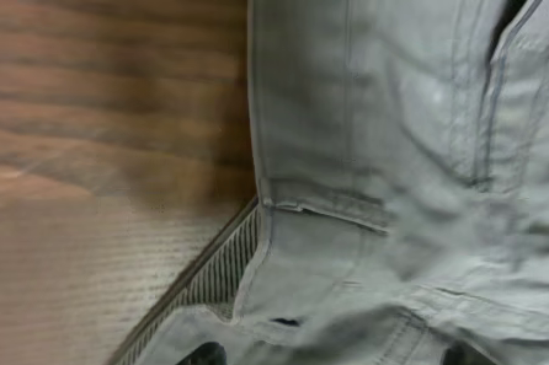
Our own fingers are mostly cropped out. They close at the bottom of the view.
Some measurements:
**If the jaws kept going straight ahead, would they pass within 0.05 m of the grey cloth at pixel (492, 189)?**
No.

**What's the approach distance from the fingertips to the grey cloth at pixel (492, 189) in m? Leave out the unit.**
0.114

